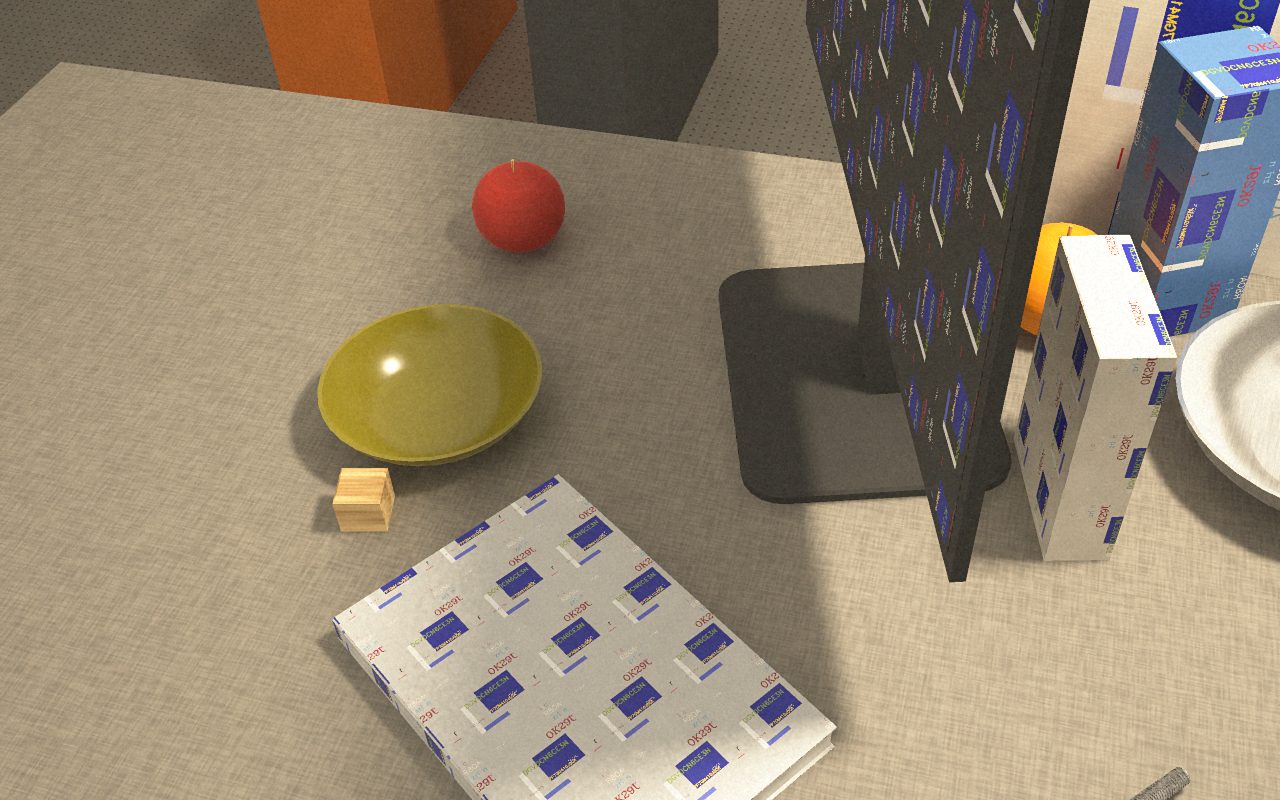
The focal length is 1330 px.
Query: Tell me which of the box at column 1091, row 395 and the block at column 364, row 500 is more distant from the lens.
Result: The block
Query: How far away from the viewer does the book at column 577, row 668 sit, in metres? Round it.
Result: 0.73 m
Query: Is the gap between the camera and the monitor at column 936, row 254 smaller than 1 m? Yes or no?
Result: Yes
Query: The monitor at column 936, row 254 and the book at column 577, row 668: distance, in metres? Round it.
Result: 0.29 m
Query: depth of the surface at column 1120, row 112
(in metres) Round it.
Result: 0.91 m
